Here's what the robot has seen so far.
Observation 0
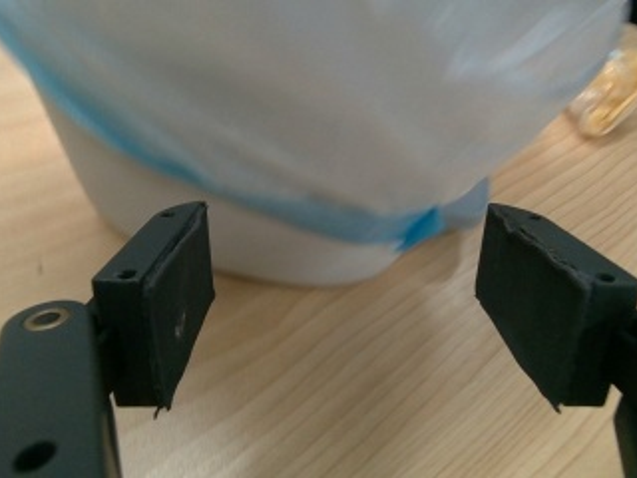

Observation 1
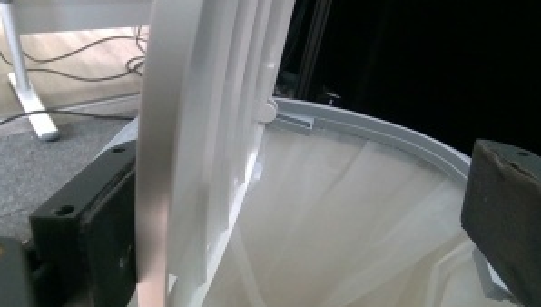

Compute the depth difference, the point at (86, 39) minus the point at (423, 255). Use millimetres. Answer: Approximately 1967 mm.
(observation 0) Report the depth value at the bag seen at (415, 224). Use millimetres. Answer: It's 172 mm away.
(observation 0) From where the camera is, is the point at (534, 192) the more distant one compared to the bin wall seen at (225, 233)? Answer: yes
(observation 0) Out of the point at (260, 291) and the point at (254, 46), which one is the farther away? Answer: The point at (260, 291) lies farther out.
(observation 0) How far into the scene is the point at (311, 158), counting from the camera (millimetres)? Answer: Looks like 125 mm.
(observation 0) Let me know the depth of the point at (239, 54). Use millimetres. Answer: The depth is 98 mm.
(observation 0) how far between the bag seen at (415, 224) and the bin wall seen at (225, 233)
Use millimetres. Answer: Close to 77 mm.
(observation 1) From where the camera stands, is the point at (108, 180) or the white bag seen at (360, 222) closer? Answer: The point at (108, 180), I think.
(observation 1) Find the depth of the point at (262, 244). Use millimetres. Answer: It's about 278 mm away.
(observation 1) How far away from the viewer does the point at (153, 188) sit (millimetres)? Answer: Around 75 mm.
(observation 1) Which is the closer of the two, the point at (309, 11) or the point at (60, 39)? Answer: The point at (309, 11), by the look of it.
